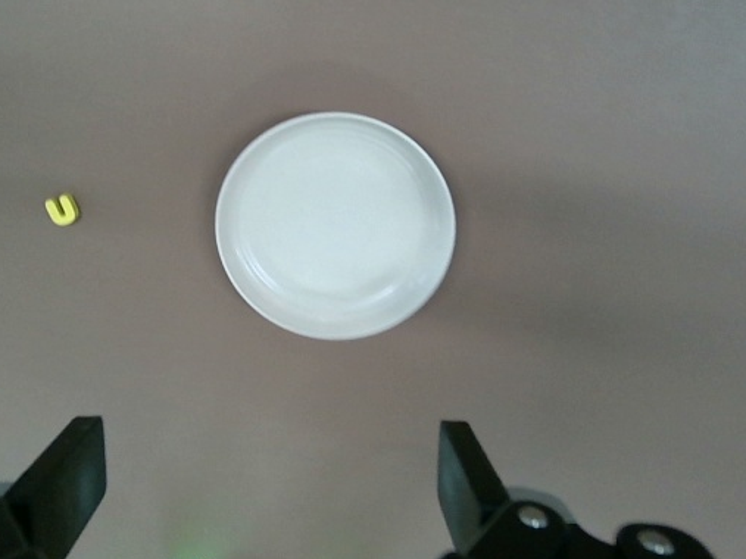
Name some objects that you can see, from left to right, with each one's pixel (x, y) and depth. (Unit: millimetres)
- yellow letter: [62, 211], 506 mm
- white plate: [334, 225], 495 mm

